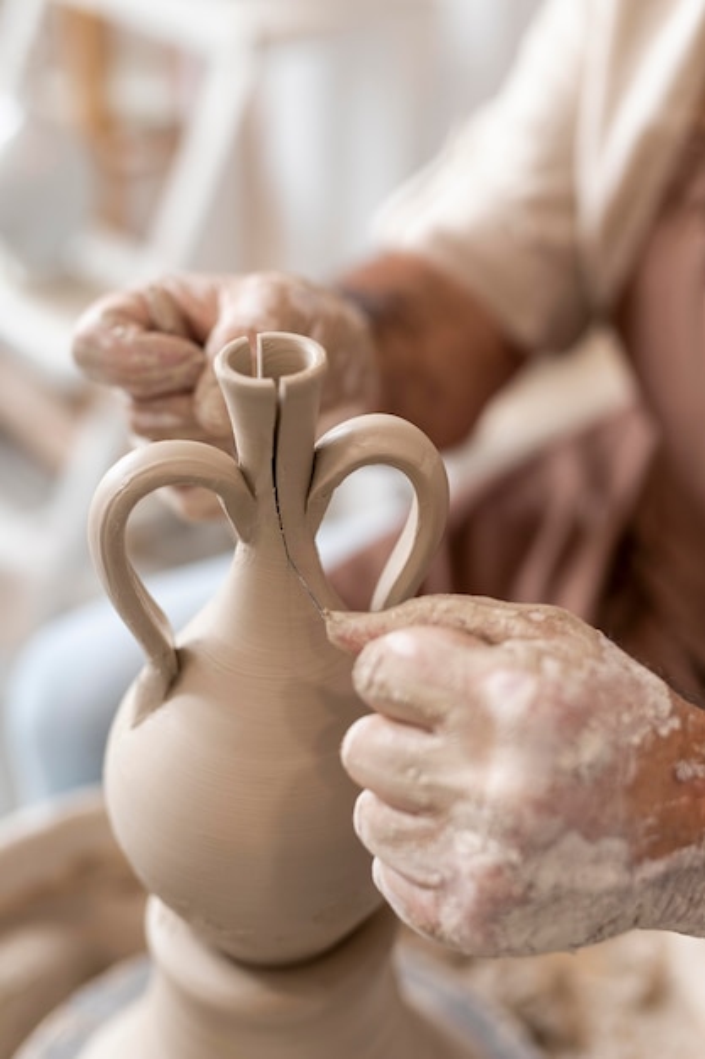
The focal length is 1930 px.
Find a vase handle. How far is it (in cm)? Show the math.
Pixel: (115, 542)
Edge pixels: (153, 694), (176, 440)
Size in pixels = sqrt((176 - 153)**2 + (694 - 440)**2) = 255 px
Real size ~ 7.8 cm
Distance from the camera = focal length * real size / size in pixels = 1930 * 7.8 / 255 = 59.0 cm
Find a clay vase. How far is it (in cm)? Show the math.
Pixel: (252, 669)
Edge pixels: (232, 953), (283, 334)
Size in pixels = sqrt((283 - 232)**2 + (953 - 334)**2) = 621 px
Real size ~ 20.0 cm
Distance from the camera = focal length * real size / size in pixels = 1930 * 20.0 / 621 = 62.2 cm
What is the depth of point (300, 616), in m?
0.620
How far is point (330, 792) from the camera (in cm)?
62.7
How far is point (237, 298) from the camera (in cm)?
70.8
